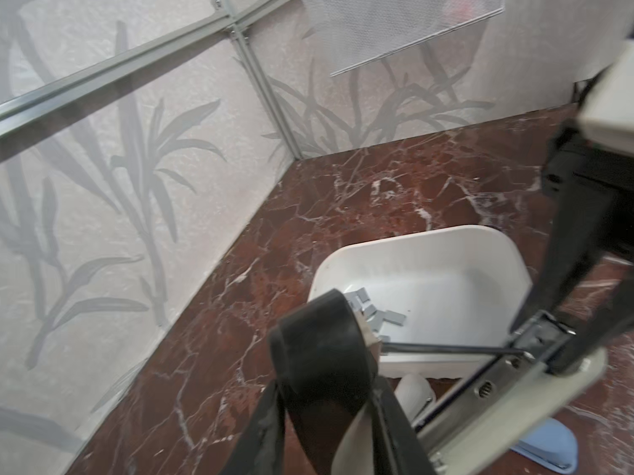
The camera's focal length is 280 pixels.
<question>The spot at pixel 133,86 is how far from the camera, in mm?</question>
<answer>The camera is 571 millimeters from the spot at pixel 133,86.</answer>
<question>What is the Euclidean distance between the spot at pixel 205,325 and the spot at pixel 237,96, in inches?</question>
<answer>roughly 22.6 inches</answer>
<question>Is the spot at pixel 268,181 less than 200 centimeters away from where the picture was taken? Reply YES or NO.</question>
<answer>YES.</answer>
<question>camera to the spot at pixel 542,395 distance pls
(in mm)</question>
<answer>131 millimeters.</answer>
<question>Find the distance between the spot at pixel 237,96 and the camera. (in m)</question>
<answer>Maybe 0.783 meters.</answer>
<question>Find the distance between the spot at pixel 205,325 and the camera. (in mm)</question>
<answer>About 534 millimeters from the camera.</answer>
